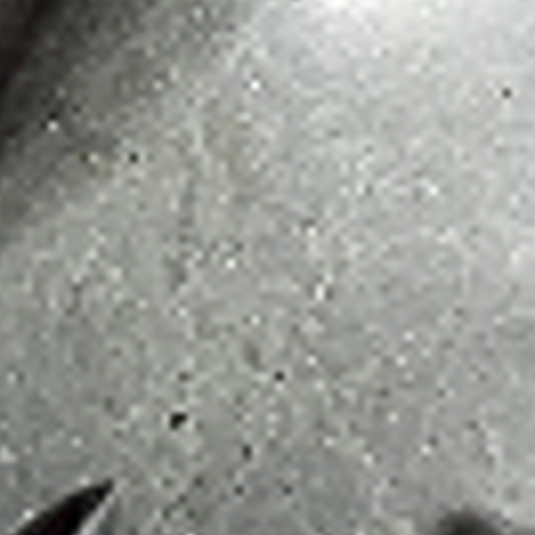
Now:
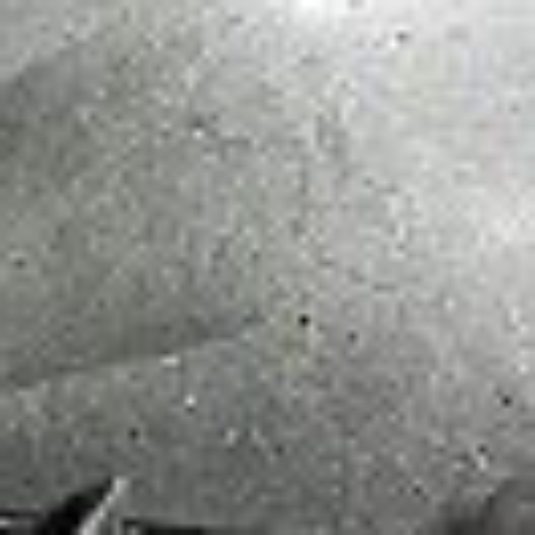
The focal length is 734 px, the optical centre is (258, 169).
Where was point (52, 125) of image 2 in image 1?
out of view
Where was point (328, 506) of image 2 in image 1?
out of view
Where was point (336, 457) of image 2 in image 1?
out of view
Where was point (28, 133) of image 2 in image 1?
out of view
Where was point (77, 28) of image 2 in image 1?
out of view
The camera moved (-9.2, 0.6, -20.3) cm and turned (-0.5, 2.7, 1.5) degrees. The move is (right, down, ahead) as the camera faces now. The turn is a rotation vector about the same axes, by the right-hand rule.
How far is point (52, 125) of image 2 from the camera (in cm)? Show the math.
In image 1: out of view, so can't triangulate
Depth ≈ 71.8 cm
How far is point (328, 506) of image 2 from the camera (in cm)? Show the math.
In image 1: out of view, so can't triangulate
Depth ≈ 56.6 cm
